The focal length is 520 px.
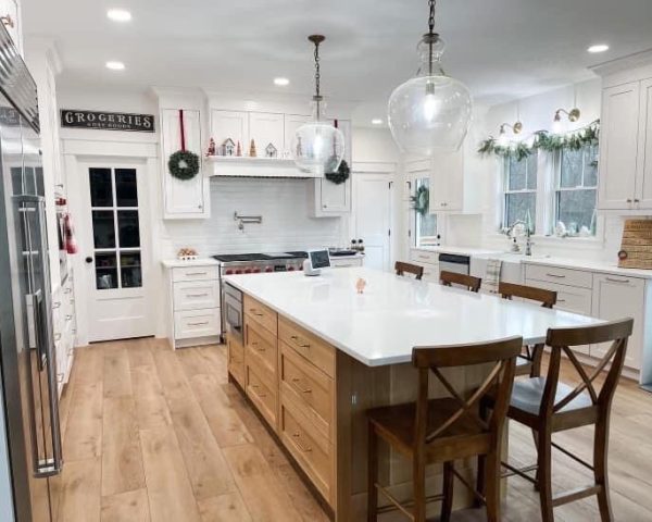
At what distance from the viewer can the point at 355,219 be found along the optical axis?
783cm

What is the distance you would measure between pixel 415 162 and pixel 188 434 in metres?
5.51

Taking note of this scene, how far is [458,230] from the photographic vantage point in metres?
7.01

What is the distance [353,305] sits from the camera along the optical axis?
284cm

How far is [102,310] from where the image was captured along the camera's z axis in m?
5.64

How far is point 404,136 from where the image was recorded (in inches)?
110

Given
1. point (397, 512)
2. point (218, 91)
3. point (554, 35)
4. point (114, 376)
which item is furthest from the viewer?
point (218, 91)

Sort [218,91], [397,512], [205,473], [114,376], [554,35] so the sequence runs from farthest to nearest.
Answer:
[218,91]
[114,376]
[554,35]
[205,473]
[397,512]

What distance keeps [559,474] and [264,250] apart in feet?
13.9

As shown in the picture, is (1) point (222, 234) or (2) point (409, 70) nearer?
(2) point (409, 70)

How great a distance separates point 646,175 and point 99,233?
529 centimetres

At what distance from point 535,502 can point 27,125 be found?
2743 mm

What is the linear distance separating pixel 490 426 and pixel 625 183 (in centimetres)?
342

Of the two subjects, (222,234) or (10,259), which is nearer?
(10,259)

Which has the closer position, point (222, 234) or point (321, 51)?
point (321, 51)

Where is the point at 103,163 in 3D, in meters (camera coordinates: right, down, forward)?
(-2.39, -1.05, 5.54)

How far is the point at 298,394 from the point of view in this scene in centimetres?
267

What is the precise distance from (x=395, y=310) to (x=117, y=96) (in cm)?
431

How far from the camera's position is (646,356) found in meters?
4.12

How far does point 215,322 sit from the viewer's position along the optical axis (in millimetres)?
5543

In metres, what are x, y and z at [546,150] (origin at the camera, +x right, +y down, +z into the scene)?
(2.40, -1.20, 5.62)

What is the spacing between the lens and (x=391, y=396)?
2.29 m

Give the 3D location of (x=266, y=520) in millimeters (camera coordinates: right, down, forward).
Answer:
(-277, 1212, 2410)
